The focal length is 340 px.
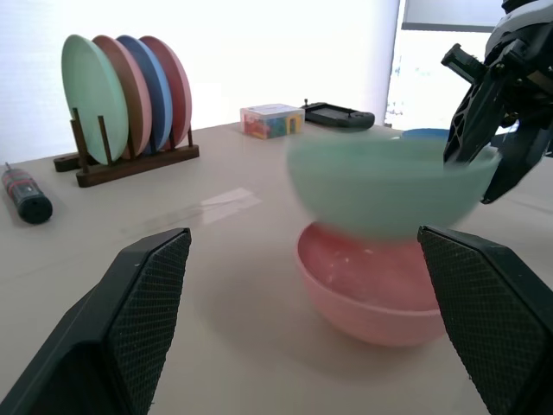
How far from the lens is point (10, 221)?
17.21 inches

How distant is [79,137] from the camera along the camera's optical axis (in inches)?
20.05

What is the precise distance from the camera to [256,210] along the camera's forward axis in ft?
1.474

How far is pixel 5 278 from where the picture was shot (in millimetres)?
329

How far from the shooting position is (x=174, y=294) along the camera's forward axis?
0.088 meters

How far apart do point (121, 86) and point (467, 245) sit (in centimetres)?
57.5

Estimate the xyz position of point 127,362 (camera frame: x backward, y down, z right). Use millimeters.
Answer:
(-62, 28, -27)

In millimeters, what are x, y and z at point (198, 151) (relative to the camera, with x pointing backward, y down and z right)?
(-667, -114, -154)

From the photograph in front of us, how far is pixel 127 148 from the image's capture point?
1.821ft

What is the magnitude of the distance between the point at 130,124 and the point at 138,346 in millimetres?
541

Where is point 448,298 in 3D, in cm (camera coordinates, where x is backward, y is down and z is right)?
(-8.7, 2.3, 4.4)

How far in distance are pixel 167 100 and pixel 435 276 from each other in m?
0.555

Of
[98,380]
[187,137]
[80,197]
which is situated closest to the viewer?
[98,380]

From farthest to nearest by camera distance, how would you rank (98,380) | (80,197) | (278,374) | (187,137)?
(187,137) → (80,197) → (278,374) → (98,380)

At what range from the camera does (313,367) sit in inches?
8.91

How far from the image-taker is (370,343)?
0.792ft

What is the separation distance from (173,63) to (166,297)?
21.97 inches

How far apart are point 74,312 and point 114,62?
1.848 ft

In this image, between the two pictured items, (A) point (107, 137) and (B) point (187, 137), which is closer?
(A) point (107, 137)

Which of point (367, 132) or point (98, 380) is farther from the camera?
point (367, 132)

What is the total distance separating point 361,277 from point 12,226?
0.429m

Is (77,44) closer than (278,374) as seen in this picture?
No

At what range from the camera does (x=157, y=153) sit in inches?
23.89
